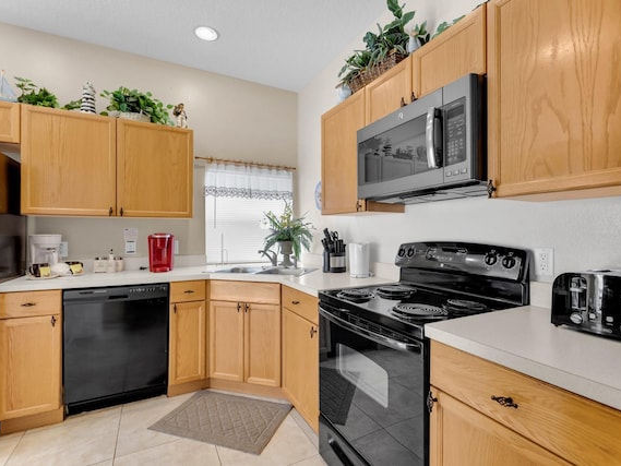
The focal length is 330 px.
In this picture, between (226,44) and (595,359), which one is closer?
(595,359)

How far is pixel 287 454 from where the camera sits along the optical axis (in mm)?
1859

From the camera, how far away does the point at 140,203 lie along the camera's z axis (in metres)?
2.69

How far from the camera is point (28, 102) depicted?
243 cm

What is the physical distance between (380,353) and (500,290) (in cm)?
67

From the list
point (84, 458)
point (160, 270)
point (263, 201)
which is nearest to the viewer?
point (84, 458)

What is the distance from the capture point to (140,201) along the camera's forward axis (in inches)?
106

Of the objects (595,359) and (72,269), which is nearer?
(595,359)

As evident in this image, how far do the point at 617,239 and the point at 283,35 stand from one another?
2.61 meters

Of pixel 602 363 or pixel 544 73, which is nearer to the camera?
pixel 602 363

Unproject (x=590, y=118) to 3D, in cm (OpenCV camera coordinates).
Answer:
(85, -35, 95)

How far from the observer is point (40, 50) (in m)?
2.74

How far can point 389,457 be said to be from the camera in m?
1.29

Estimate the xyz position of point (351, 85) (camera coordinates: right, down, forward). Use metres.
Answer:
(0.29, -1.02, 2.23)

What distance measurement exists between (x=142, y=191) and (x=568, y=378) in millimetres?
2858

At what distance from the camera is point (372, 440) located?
1.39 m

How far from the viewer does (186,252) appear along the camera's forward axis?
3180mm

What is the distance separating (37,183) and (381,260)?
2536mm

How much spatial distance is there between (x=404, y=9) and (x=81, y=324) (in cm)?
303

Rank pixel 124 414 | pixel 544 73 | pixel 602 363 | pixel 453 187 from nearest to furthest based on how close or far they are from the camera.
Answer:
pixel 602 363 < pixel 544 73 < pixel 453 187 < pixel 124 414

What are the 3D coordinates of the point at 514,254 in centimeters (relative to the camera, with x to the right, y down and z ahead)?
(94, 10, 146)

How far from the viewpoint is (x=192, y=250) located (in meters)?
3.21

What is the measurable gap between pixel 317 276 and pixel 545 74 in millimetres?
1763
